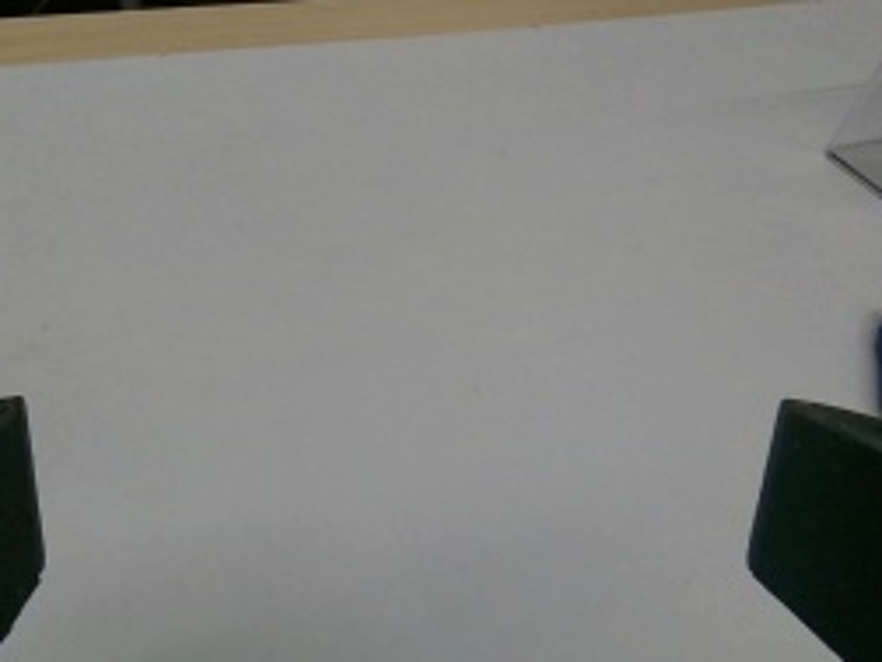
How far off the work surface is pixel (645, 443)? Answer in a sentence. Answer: It's 0.000 meters up.
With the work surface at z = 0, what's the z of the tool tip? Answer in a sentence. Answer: The drop is 0.080 meters.
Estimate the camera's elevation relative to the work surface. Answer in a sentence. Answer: The camera is at 0.166 meters.
